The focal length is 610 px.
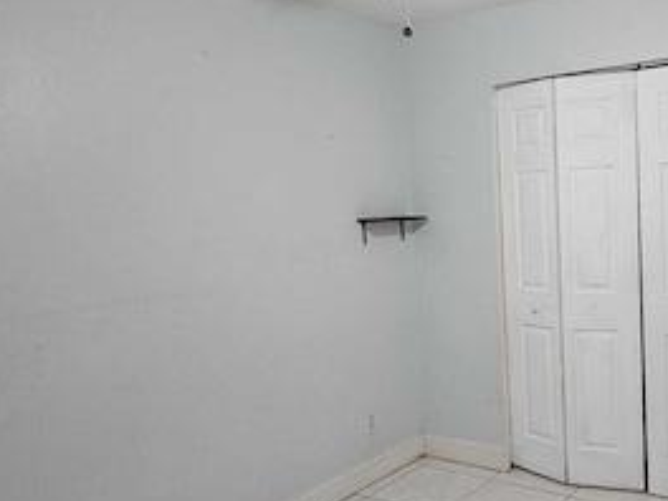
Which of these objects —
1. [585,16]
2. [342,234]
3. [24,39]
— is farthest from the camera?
[342,234]

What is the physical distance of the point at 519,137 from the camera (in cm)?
320

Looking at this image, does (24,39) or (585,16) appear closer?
(24,39)

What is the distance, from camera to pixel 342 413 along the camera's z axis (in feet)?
11.0

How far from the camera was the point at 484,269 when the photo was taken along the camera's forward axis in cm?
343

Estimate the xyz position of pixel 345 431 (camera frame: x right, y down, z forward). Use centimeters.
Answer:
(10, 97, 337)

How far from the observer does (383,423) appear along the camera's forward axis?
3.55m

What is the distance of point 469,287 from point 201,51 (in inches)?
71.9

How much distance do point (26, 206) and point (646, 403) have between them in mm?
2760

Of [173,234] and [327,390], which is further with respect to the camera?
[327,390]

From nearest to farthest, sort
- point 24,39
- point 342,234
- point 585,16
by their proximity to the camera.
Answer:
point 24,39
point 585,16
point 342,234

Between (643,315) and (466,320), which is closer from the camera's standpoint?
(643,315)

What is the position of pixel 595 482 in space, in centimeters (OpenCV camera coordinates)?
(138, 123, 299)

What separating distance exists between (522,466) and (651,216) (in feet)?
5.31

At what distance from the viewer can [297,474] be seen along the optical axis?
317cm

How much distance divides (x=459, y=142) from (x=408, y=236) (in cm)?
65

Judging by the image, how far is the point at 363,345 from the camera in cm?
347

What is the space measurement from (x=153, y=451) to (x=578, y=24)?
274 centimetres

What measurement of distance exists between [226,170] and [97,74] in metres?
0.61

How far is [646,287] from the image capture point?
9.08 ft

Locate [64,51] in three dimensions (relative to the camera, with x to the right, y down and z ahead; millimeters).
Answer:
(-895, -707, 2503)

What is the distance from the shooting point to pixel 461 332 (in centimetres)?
358

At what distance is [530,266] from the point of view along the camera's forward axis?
10.6 feet
